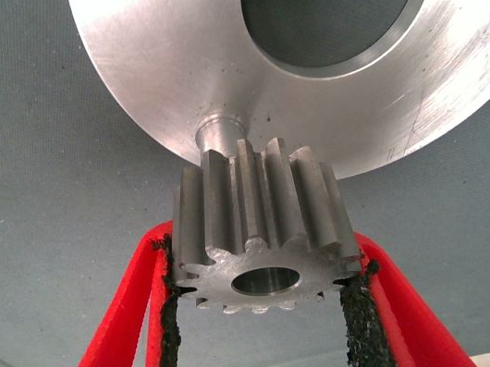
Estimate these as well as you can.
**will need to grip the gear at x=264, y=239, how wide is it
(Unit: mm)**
36 mm

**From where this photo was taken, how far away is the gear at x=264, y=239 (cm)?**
6.7 cm

